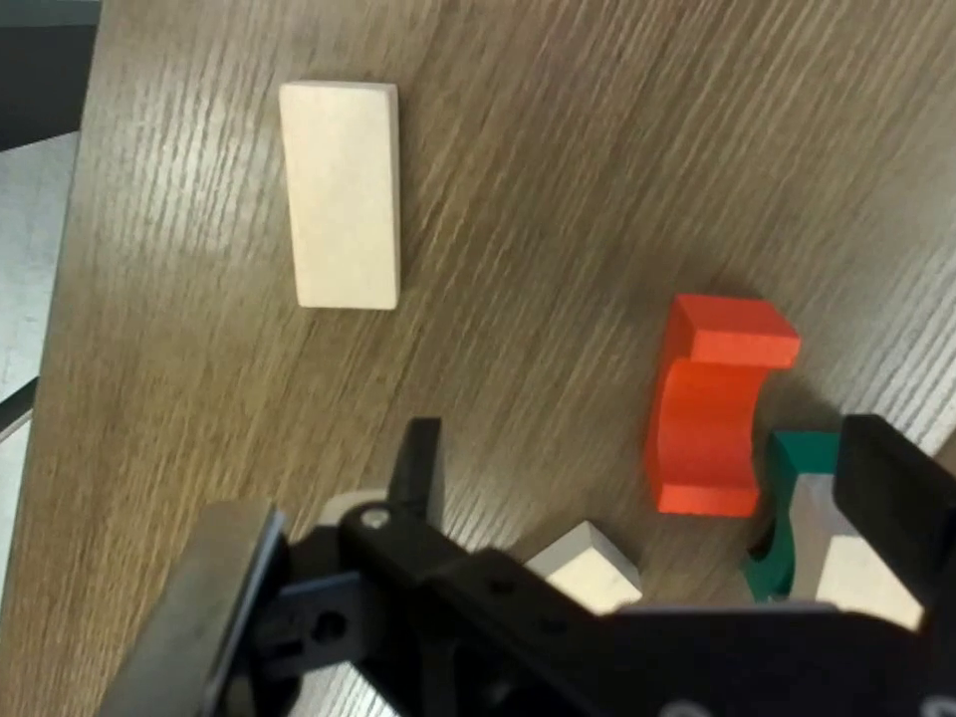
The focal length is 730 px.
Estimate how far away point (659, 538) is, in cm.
26.1
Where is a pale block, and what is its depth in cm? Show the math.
Location: (345, 193)
Opposite edges: (338, 82), (342, 308)
Size in pixels = √((342 - 338)² + (308 - 82)²) = 226 px
Actual size ≈ 6.0 cm
Distance = focal length × actual size / size in pixels = 730 × 6.0 / 226 = 19.4 cm
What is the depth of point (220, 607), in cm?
9.1
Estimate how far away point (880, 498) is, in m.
0.139
